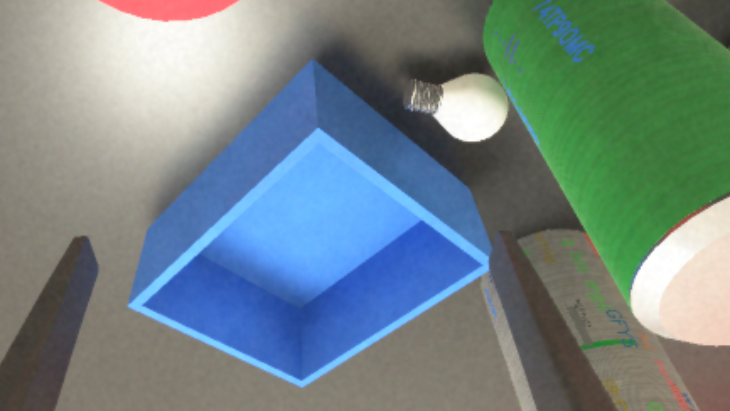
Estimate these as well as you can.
### how much further does the gripper need to advance to be level with the can at (673, 154)
Give it in centimeters.
1.1 cm

### What is the depth gap between the gripper fingertips and the tray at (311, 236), along the approach direction only, in centimeters?
11.9 cm

### So is the bulb left of the fingers, or right of them?
right

### Am I closer to point (486, 48) or to the can at (619, 368)?
point (486, 48)

